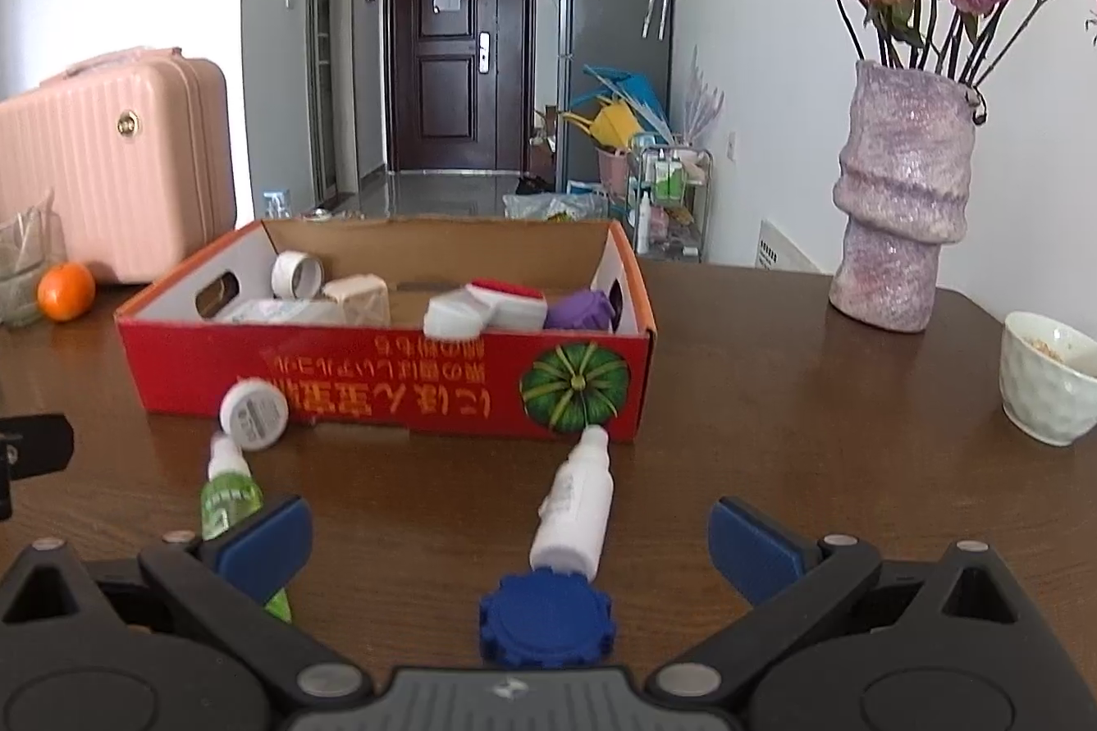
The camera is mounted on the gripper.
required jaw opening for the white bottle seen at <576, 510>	2.8 centimetres.
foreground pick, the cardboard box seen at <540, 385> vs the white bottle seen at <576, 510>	The white bottle.
